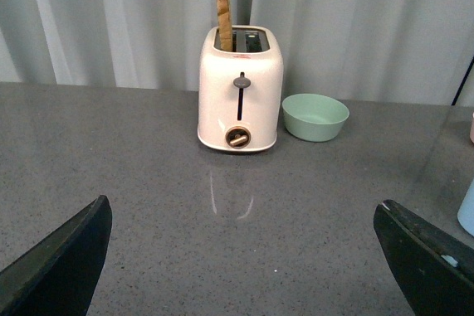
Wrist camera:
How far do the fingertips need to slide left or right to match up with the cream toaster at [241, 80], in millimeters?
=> Right by 34 mm.
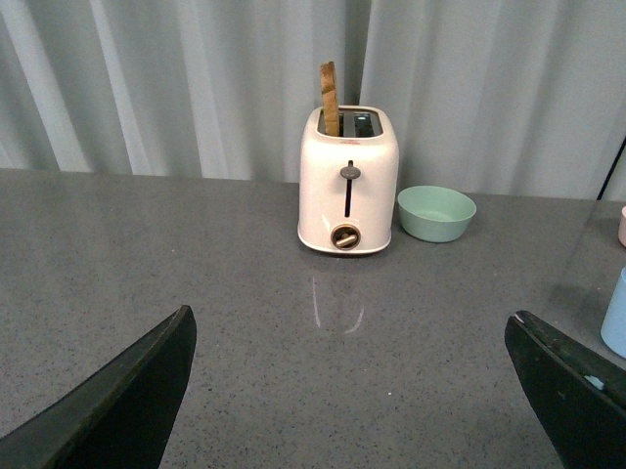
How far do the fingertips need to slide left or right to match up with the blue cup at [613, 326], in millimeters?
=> Right by 313 mm.
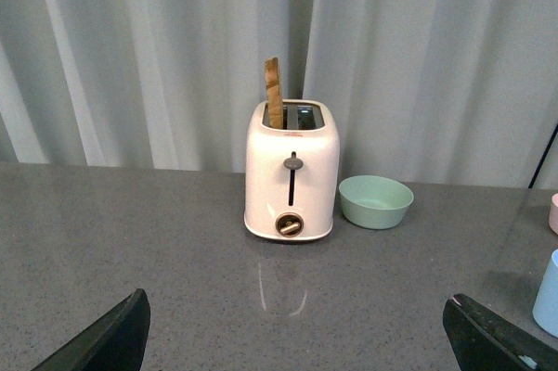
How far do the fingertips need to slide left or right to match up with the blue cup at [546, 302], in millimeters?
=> Right by 309 mm.
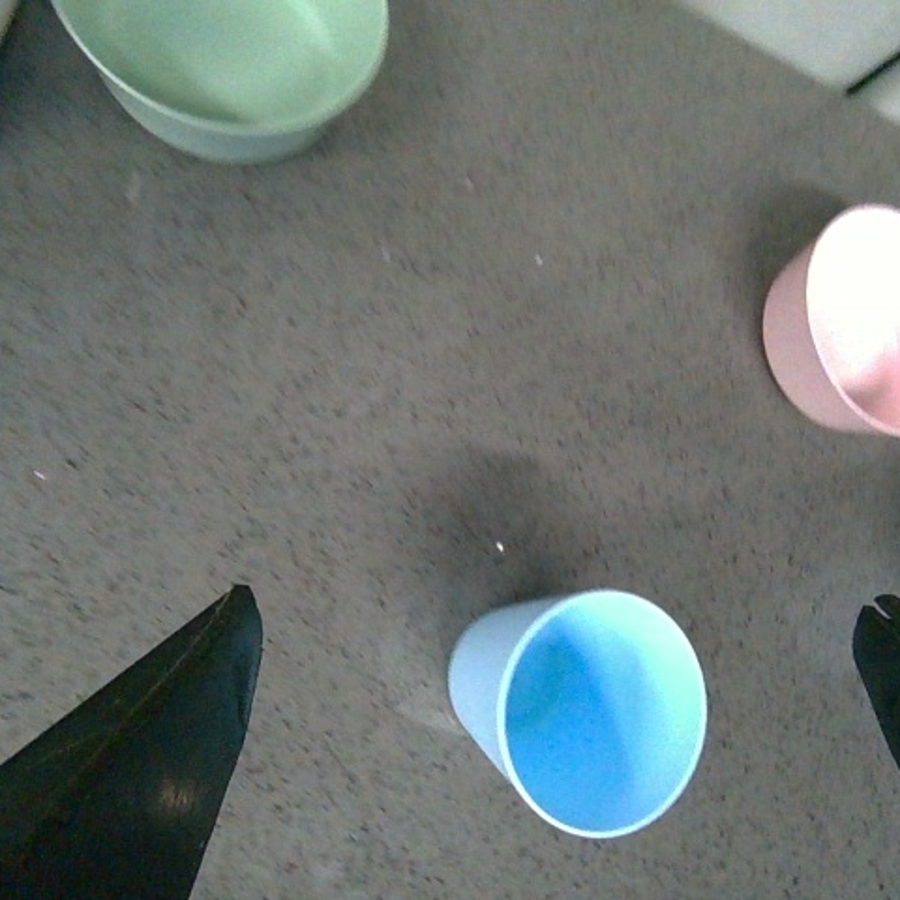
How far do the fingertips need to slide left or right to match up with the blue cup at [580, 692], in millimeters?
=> Right by 30 mm.
